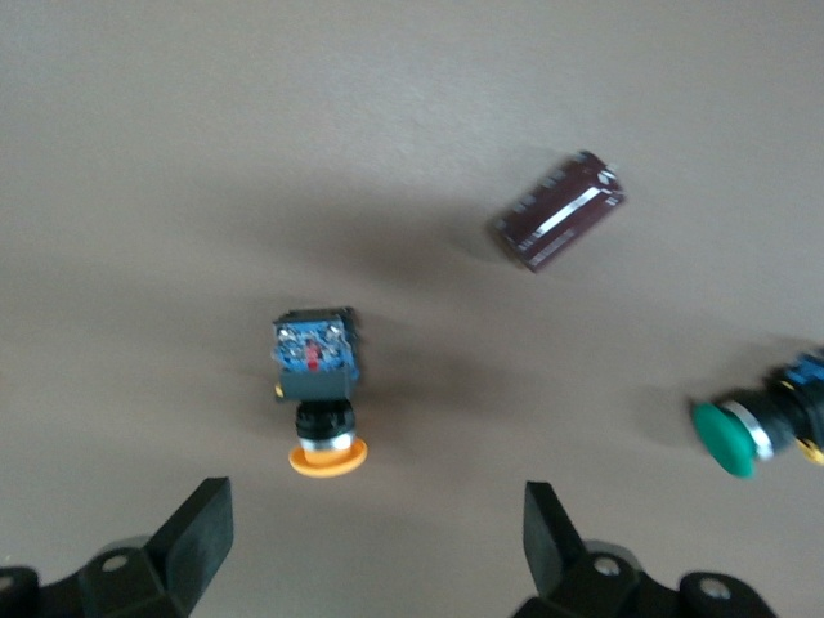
> Sliding the camera sideways to centre the green-capped button located at (746, 431), which way should it move, right or left?
Options: right | left
right
> Which word wrongly describes where the green-capped button located at (746, 431) is relative to the cap located at (561, 211), right or left?
Options: right | left
left
> Of left or right, which half of the picture lacks the cap located at (561, 211)?
Options: right | left
left
